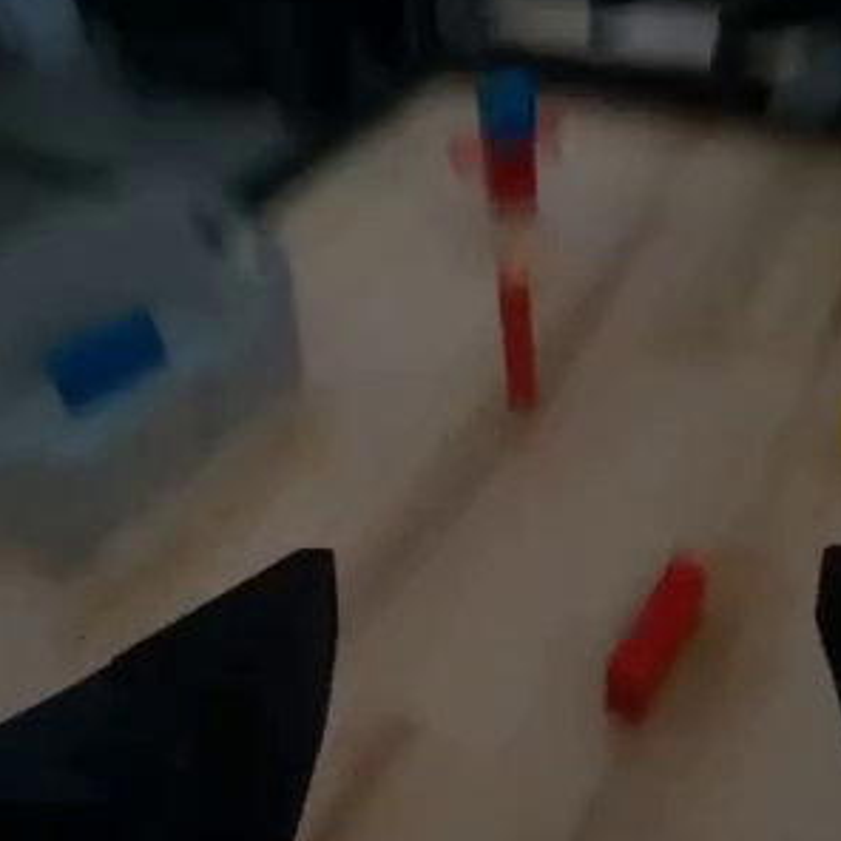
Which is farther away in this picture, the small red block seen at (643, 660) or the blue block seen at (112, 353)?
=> The blue block is deeper.
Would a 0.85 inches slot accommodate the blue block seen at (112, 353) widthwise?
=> Nope
